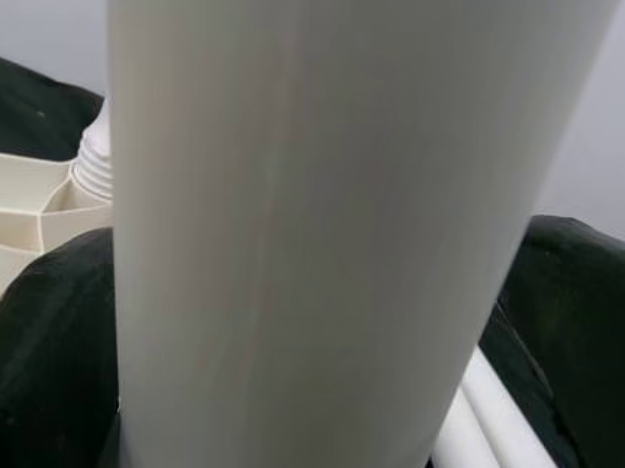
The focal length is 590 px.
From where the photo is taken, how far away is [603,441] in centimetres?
7.3

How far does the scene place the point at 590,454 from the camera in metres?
0.08

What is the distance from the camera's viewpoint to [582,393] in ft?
0.25

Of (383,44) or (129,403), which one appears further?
(129,403)

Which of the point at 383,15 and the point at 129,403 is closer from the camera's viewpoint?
the point at 383,15

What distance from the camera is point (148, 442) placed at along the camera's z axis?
0.06m

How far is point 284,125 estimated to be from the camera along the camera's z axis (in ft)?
0.15

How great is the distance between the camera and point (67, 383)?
61 millimetres

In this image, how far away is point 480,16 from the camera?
0.04 meters

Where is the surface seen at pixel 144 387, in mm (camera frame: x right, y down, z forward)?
(-18, 16, 62)

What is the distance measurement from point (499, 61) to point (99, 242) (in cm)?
5.3

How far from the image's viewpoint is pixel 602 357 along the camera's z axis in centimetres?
7.3

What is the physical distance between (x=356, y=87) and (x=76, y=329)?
1.59 inches

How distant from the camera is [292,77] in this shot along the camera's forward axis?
0.148ft

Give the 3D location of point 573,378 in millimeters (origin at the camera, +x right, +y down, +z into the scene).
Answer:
(33, 18, 78)

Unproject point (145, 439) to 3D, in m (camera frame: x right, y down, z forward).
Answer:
(-0.018, 0.023, 0.065)

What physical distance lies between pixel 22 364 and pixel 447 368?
0.144 feet

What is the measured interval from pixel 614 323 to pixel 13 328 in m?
0.07
